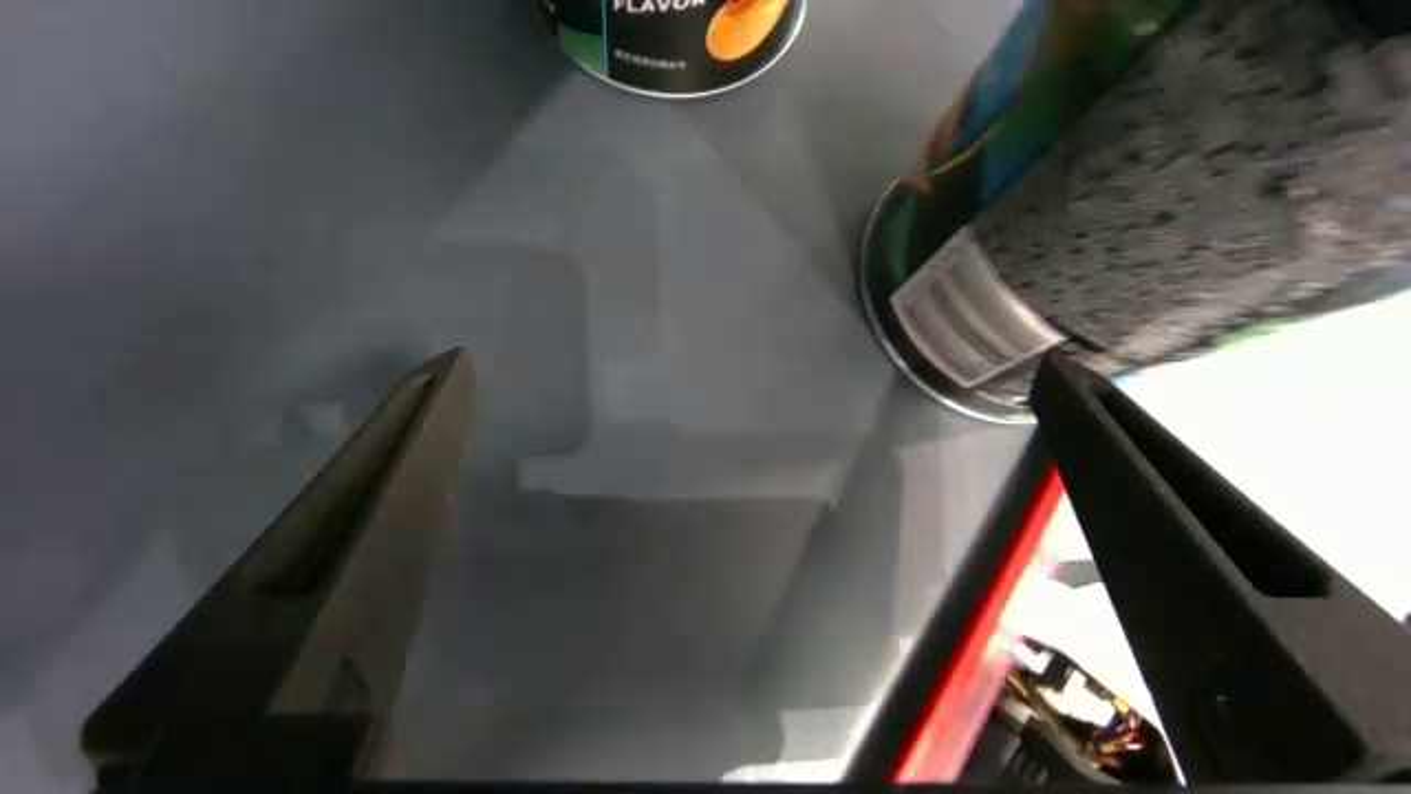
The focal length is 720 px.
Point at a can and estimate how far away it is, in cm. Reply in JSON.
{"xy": [664, 47], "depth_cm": 15.6}
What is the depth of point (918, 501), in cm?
16.0
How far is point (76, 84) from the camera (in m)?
0.16
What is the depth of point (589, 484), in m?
0.15
